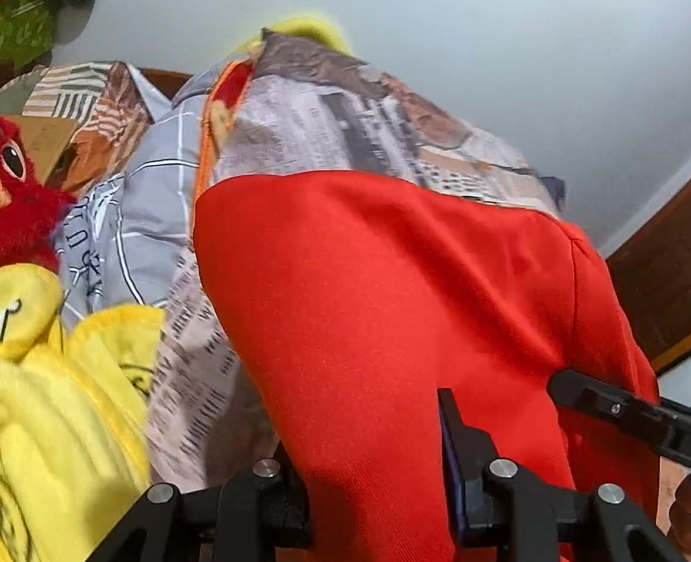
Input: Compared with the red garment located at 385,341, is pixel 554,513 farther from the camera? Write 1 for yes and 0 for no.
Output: 0
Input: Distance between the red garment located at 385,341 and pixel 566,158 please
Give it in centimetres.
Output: 176.0
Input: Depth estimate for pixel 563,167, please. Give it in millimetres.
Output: 1440
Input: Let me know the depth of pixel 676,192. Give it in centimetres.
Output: 139.2
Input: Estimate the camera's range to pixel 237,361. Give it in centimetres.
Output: 29.3
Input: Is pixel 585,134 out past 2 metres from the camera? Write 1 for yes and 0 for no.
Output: 0
